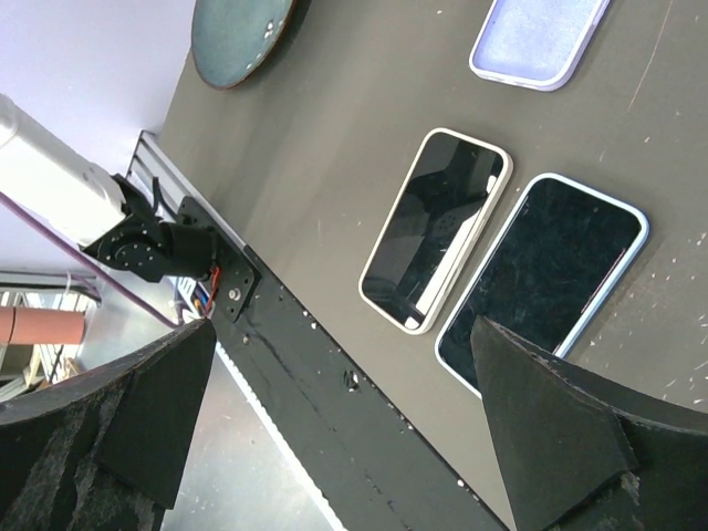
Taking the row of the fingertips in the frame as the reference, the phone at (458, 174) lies above it.
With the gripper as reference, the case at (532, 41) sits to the right.
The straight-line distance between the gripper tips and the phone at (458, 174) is 20.7 cm.
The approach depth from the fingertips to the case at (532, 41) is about 23.1 cm.
